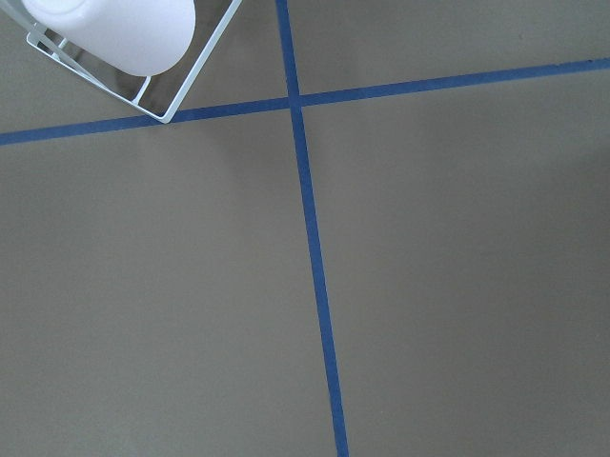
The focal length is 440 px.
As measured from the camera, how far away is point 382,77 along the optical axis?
0.386 metres

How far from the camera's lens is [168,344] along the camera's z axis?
0.375 m

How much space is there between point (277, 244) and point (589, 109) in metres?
0.300

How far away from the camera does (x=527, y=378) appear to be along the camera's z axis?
0.384m

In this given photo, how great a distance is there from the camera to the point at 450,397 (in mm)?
381

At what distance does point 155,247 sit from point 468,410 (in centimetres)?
30.3

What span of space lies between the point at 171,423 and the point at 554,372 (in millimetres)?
332

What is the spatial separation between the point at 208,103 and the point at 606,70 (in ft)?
1.158

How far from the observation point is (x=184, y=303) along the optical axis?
1.235 feet

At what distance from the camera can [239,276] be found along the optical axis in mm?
378

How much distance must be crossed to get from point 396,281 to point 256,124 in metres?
0.181

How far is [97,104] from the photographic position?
1.241ft

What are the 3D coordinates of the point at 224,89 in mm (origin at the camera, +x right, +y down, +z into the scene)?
(-70, -122, 382)

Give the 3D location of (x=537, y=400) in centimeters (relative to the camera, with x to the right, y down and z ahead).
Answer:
(20.1, 14.7, 38.4)

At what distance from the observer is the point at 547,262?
38.6cm

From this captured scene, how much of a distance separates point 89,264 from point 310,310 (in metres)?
0.191

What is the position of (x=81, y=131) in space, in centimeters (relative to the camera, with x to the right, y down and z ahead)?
(-19.1, -8.5, 37.7)

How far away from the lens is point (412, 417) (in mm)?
380
